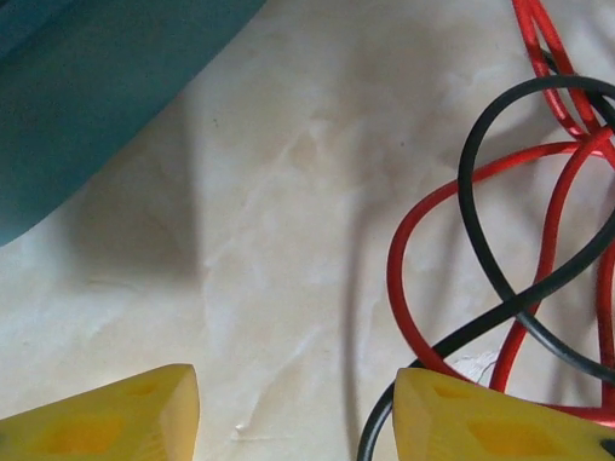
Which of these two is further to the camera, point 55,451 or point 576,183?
point 576,183

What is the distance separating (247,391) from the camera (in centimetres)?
10.7

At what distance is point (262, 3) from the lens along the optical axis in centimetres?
11.7

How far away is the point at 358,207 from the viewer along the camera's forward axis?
12.0 centimetres

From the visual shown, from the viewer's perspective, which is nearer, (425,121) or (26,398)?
(26,398)

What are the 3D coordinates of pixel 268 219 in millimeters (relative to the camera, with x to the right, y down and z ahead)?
(-10, -3, 116)

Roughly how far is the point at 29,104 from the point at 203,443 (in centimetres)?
7.8

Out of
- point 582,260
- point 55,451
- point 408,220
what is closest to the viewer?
point 55,451

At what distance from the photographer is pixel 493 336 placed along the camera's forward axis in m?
0.118

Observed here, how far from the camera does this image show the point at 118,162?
0.374ft

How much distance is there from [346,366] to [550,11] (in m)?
0.120

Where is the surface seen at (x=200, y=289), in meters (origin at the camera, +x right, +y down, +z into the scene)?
(-0.025, 0.014, 0.110)

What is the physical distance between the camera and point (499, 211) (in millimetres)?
126

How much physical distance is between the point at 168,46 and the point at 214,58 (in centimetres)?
4.0

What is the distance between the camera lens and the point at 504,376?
11.3 cm

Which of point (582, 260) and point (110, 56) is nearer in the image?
point (110, 56)

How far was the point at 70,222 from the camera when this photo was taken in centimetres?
10.9

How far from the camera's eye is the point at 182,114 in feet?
0.390

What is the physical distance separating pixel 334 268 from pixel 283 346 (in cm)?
2.2

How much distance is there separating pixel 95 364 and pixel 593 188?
134 mm

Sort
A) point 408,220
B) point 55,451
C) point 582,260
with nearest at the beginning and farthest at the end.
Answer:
1. point 55,451
2. point 582,260
3. point 408,220

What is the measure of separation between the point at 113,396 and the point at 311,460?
0.050 m

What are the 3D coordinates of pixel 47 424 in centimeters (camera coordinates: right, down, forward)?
(-3.8, 2.8, 6.8)
